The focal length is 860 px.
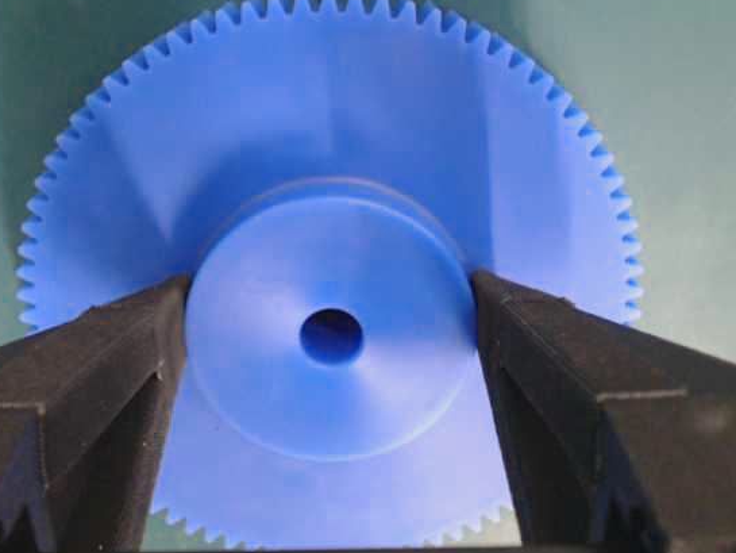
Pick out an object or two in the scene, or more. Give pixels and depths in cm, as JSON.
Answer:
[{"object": "large gear", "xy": [328, 112], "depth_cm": 15.8}]

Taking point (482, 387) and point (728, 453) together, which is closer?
point (728, 453)

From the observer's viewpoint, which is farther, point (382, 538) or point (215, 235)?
point (382, 538)

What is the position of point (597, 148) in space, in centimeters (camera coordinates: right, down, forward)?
(4.4, -2.5, 16.6)

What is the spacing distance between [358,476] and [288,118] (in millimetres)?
78

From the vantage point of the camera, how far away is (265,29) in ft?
0.500

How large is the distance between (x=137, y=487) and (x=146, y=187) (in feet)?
0.183

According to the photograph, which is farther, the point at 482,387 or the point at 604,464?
the point at 482,387

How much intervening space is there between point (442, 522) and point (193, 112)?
0.102 m

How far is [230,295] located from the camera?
16.0 centimetres

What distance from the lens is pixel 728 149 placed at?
0.177 metres

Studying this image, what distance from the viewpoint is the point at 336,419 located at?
17.1cm

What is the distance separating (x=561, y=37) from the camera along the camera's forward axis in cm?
16.7

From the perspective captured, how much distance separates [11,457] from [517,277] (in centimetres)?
10.7

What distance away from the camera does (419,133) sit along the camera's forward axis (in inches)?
6.31

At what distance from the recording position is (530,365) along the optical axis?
0.434ft

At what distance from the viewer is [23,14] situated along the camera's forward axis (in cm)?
16.3

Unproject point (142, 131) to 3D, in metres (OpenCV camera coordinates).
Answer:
(-0.042, -0.027, 0.158)
